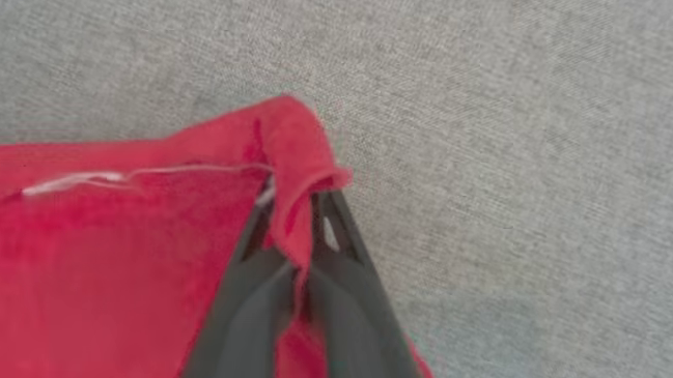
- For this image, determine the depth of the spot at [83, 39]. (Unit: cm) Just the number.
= 15.2
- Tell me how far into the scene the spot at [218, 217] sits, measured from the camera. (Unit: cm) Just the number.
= 14.3
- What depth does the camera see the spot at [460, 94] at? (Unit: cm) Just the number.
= 16.7
